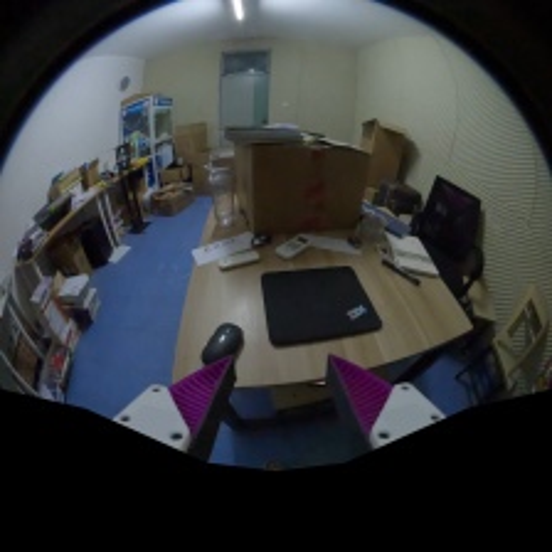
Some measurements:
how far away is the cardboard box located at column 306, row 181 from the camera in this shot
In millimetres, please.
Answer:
~617 millimetres
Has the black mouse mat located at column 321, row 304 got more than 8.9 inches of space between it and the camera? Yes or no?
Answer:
yes
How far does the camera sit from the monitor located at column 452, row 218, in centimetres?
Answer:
~107.3 centimetres
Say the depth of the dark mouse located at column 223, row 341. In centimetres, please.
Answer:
~37.8 centimetres
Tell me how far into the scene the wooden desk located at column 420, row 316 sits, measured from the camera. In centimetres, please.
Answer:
~46.3 centimetres
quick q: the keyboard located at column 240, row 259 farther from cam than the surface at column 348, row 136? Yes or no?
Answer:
no
